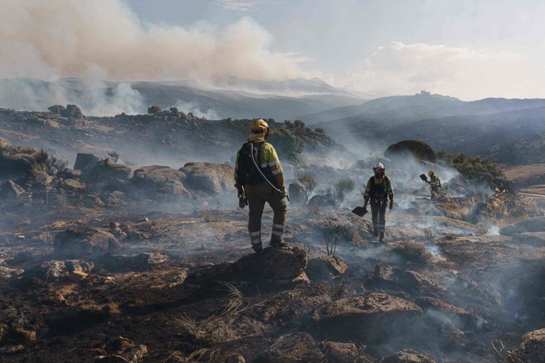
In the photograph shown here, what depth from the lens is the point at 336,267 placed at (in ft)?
17.8

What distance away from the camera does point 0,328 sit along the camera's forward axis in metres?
3.18

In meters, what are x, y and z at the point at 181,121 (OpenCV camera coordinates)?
(-8.81, -5.78, 32.31)

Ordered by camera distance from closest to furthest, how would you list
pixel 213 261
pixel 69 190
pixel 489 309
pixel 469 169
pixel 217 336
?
1. pixel 217 336
2. pixel 489 309
3. pixel 213 261
4. pixel 69 190
5. pixel 469 169

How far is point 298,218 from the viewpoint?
9148 mm

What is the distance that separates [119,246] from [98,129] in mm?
24236

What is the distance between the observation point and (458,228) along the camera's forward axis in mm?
9617

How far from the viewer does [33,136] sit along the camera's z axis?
2350 centimetres

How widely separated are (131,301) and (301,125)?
3219 cm

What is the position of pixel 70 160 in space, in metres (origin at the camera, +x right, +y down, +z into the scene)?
(-12.16, -1.27, 20.08)

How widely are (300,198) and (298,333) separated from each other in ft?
28.4

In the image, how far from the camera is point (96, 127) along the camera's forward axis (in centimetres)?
2842

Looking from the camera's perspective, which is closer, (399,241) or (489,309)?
(489,309)

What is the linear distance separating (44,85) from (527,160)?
9315 cm

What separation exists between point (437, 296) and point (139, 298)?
402 cm

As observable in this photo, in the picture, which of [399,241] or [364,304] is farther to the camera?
[399,241]

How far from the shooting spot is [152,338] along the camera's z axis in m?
3.39

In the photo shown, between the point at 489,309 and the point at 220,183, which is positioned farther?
the point at 220,183

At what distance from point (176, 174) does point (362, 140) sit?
45.5 m

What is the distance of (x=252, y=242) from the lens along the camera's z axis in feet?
16.0

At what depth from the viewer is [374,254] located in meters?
6.78

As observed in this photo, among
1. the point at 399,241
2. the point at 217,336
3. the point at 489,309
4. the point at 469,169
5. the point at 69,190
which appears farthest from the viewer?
the point at 469,169

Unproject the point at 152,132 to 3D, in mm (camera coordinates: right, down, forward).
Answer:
(-10495, -4265, 29188)
